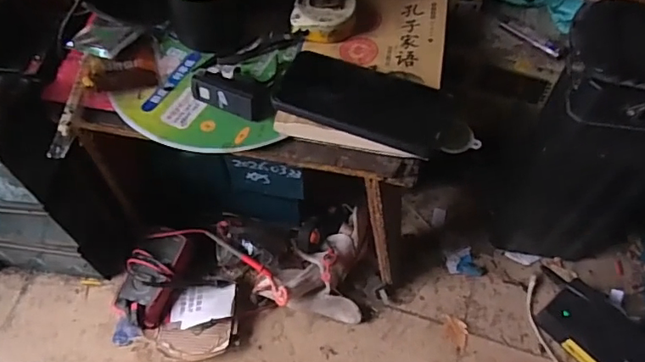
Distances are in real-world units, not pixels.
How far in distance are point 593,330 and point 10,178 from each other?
2.289 feet

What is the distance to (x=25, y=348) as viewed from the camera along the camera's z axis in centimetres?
68.4

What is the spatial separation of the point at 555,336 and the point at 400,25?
0.455m

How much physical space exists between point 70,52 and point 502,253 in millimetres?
618

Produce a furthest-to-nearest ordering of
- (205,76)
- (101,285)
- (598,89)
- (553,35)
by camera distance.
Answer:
(101,285)
(553,35)
(205,76)
(598,89)

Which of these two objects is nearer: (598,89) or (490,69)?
(598,89)

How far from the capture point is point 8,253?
2.284ft

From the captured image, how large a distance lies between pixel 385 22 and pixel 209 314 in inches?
16.52

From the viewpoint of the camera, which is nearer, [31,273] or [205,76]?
[205,76]

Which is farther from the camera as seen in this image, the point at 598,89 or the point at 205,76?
the point at 205,76

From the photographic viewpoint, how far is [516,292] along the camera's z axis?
721 mm

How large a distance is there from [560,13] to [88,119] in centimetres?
55.1

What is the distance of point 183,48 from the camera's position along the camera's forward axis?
57.4cm

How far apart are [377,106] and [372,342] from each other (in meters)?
0.359

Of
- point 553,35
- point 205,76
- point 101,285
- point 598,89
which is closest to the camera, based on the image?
point 598,89

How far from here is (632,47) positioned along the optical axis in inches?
17.44

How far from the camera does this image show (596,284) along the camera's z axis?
0.731 metres

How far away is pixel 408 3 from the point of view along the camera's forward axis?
1.936ft

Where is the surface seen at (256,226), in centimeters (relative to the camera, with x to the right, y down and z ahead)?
(-9.3, 6.5, 72.4)

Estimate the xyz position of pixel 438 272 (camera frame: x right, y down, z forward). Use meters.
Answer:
(0.167, 0.133, 0.743)

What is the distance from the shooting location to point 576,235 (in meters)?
0.673

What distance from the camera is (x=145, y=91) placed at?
1.757 feet

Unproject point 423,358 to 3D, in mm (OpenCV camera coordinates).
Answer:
(134, 236, 677)
